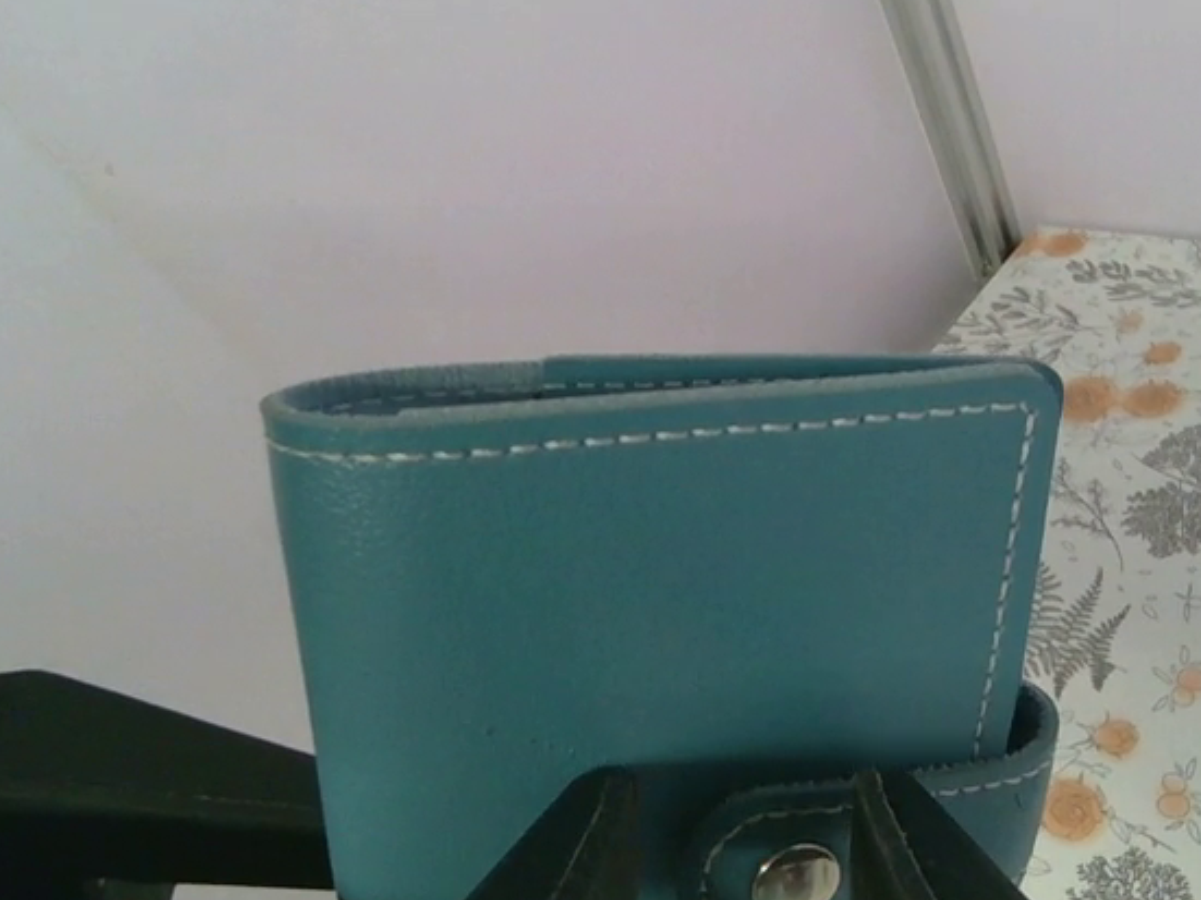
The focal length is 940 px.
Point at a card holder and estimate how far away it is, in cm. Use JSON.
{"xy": [665, 565], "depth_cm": 8.3}
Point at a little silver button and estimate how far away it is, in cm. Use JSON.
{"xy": [798, 874], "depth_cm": 9.7}
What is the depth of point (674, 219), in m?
0.53
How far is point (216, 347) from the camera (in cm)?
39.5
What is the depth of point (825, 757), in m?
0.10
